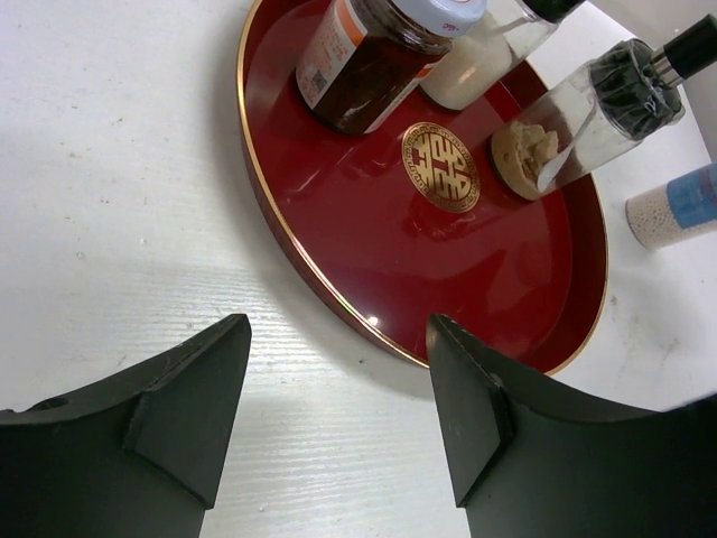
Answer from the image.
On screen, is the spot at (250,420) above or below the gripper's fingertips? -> below
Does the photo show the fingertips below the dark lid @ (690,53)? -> yep
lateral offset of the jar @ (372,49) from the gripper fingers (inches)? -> 0.6 in right
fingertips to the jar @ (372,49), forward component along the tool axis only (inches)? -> 5.2 in
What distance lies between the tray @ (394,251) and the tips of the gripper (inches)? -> 4.5 in
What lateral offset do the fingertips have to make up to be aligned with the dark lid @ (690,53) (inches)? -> 7.7 in right
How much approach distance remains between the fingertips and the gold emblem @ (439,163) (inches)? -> 6.7 in
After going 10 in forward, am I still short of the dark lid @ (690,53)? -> nope
